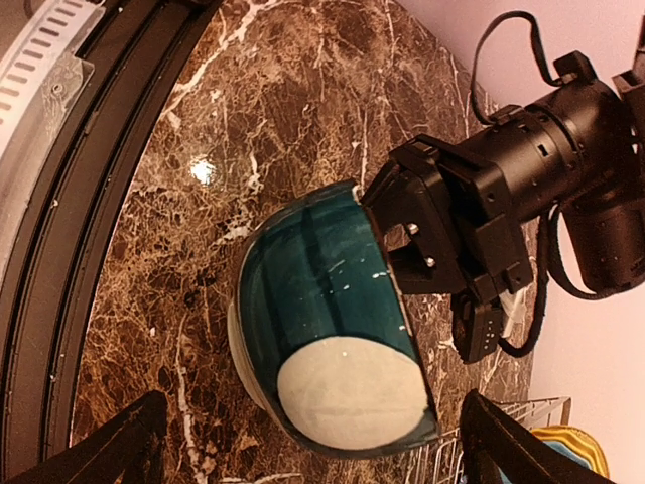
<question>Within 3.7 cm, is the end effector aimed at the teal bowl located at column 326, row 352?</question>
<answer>Yes</answer>
